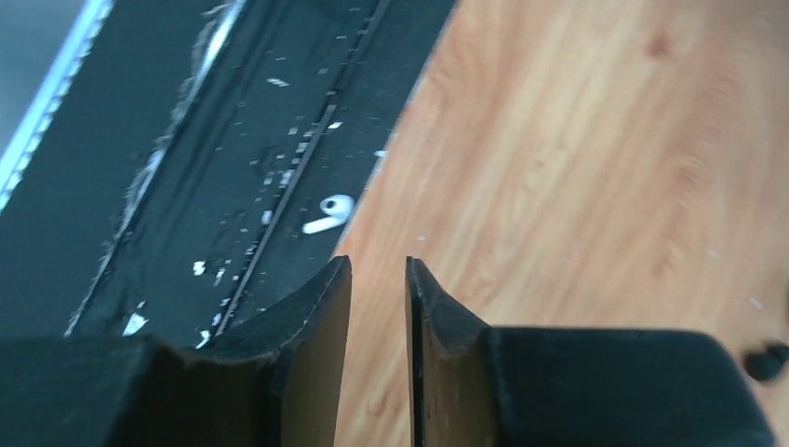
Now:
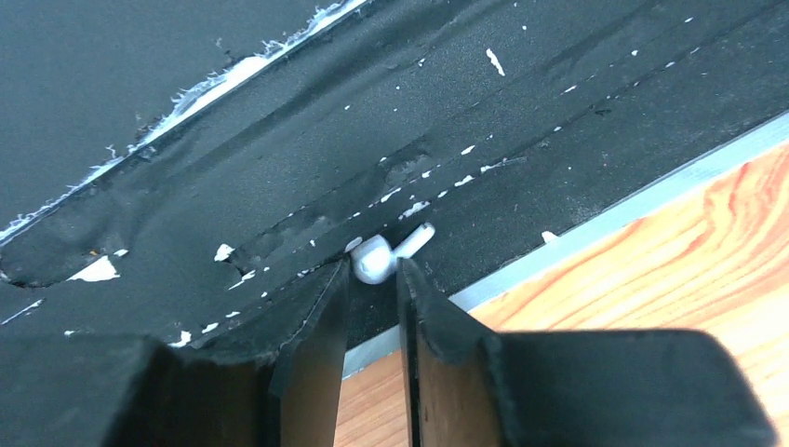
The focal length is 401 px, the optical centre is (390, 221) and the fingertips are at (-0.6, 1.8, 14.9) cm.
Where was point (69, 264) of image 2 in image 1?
[115, 331]
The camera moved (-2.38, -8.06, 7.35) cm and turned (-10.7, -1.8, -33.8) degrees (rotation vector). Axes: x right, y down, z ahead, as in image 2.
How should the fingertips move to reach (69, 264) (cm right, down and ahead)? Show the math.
In image 1: (115, 331)
Lens distortion: small
Without the rotation = (115, 331) rotated by (10.7, 1.8, 33.8) degrees = (138, 93)
Disparity in y = 93 - 264 = -171 px
Pixels from centre = 93 - 221 = -128 px
Depth = (focal length · move down - pixels from centre · move ahead) / disparity = (401 · (-8.06) - (-128) · 7.35) / (-171) = (-3232.06 - (-940.8)) / (-171) = -2291.26 / (-171) = 13.4 cm
Right of the camera ≈ -10.9 cm
Down from the camera ≈ 1.5 cm
Offset = (right, down, depth) - fingertips = (-10.9, 1.5, 13.4) - (-0.6, 1.8, 14.9) = (-10.3, -0.3, -1.5) cm
Between the fingers? no
